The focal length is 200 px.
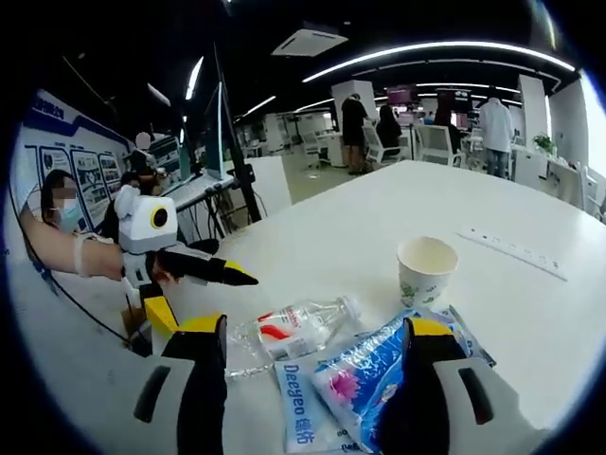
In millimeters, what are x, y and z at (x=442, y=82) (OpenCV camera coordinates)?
(3340, -3763, 3191)

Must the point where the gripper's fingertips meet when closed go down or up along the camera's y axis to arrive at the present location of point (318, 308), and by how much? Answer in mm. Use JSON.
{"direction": "down", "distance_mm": 29}

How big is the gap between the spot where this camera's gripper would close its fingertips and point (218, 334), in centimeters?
7.4

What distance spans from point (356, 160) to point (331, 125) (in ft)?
7.731

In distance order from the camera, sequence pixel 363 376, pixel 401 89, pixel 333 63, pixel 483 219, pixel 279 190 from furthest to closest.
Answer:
1. pixel 333 63
2. pixel 401 89
3. pixel 279 190
4. pixel 483 219
5. pixel 363 376

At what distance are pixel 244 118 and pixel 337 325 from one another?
5945 millimetres

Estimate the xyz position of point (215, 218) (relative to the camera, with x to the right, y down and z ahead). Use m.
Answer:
(-0.756, -0.094, 1.443)

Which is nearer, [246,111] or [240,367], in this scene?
[240,367]

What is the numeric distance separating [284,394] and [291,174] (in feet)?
14.562

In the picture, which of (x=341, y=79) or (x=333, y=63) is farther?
(x=341, y=79)

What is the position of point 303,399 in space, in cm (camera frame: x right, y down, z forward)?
(-0.8, 15.9, 13.8)

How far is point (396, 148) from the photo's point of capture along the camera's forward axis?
2.402m

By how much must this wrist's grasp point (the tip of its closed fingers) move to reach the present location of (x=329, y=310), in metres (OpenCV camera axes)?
(0.007, 0.031, 0.075)

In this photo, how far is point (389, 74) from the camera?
3.927 meters

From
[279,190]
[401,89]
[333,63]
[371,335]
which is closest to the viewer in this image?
[371,335]

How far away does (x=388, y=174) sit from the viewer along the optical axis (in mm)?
736

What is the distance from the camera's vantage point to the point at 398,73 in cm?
379.1

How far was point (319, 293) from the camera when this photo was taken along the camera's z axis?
0.284m

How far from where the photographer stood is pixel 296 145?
5.137 metres

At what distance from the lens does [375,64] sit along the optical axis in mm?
3632

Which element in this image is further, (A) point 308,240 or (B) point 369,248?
(A) point 308,240

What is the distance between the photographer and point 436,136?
1.733 metres

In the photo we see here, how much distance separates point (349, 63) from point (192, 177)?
445.7cm

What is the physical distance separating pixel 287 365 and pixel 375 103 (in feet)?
19.492

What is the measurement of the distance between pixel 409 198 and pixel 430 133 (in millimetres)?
1980

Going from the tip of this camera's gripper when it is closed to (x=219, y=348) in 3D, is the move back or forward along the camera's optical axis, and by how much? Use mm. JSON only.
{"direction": "back", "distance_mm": 53}

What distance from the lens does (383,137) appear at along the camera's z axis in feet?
7.827
